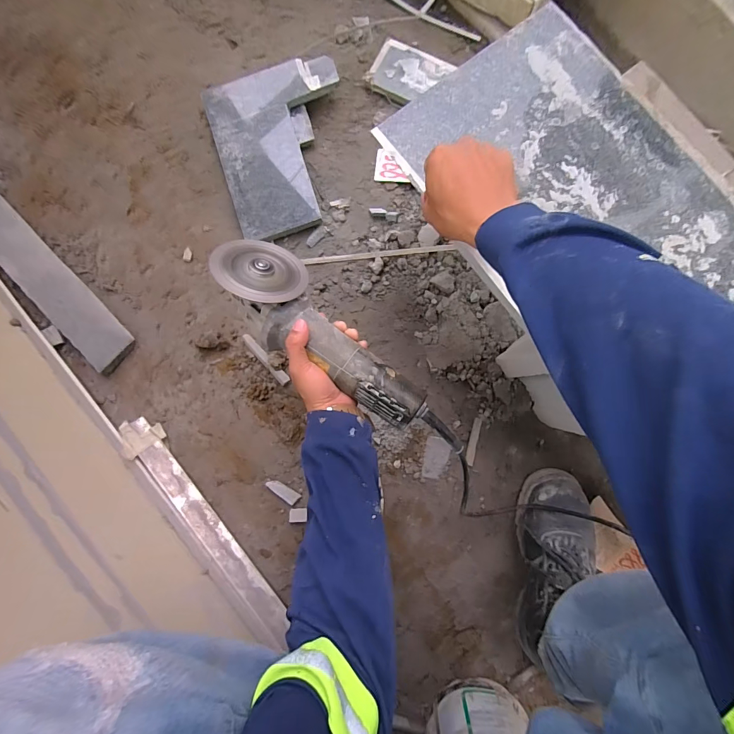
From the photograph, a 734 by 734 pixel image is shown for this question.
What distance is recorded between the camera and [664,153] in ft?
1.347

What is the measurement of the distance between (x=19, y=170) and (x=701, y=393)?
981 mm

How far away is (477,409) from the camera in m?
0.604

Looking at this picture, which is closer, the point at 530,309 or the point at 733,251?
the point at 530,309

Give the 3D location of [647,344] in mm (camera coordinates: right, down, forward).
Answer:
(154, -12, 197)

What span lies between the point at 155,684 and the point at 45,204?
774 mm

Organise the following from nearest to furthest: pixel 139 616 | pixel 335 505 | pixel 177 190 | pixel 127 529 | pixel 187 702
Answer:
pixel 187 702
pixel 335 505
pixel 139 616
pixel 127 529
pixel 177 190

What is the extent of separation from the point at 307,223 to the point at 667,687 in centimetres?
66.2

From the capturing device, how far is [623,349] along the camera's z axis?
207mm

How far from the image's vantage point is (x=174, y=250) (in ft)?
2.087

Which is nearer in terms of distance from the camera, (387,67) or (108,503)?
(108,503)

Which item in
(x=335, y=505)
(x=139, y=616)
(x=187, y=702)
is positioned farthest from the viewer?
(x=139, y=616)

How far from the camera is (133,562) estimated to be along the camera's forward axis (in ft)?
1.699

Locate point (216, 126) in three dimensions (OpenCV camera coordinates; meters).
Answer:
(-0.262, -0.420, 0.628)

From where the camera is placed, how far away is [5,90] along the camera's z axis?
65.1cm

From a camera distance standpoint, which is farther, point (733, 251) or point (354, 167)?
point (354, 167)

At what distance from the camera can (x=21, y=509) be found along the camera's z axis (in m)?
0.456

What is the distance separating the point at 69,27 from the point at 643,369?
1056 mm

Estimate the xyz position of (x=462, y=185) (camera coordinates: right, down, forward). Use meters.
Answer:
(0.083, -0.158, 0.314)

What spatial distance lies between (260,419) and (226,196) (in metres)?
0.394

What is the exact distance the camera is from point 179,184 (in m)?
0.645

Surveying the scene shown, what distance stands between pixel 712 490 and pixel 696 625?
0.064 metres

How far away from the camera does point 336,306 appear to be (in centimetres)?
62.2
